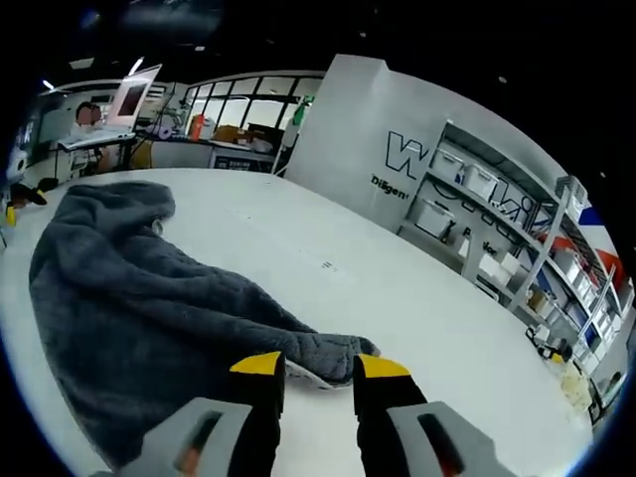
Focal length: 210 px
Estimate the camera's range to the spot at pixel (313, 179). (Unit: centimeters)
260.1 centimeters.
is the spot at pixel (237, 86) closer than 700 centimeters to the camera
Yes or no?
Yes.
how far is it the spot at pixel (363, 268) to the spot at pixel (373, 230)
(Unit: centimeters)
37.1 centimeters.
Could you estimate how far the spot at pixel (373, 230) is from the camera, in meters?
0.760 meters.
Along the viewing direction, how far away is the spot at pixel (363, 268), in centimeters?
42.6 centimeters.
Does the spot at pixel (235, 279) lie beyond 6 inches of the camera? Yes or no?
Yes.
